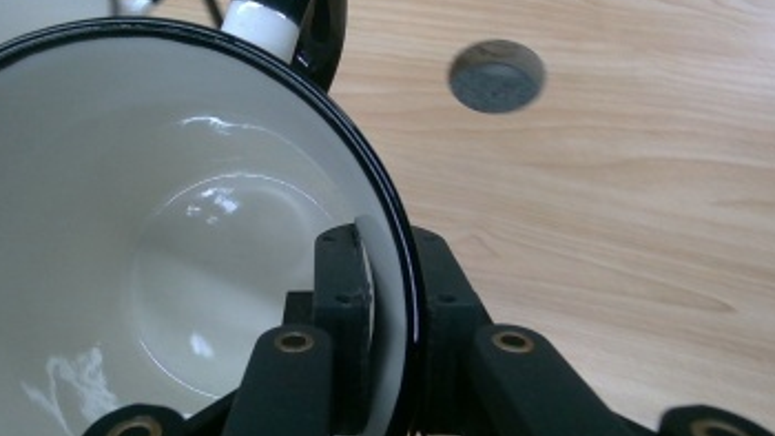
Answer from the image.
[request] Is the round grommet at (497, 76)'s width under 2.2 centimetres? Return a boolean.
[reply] false
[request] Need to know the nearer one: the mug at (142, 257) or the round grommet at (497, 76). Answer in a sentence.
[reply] In the comparison between the mug at (142, 257) and the round grommet at (497, 76), the closer to the camera is the mug.
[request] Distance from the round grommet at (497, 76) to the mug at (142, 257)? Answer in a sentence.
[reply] The round grommet at (497, 76) lies at a distance from the mug at (142, 257) of about 20.5 centimetres.
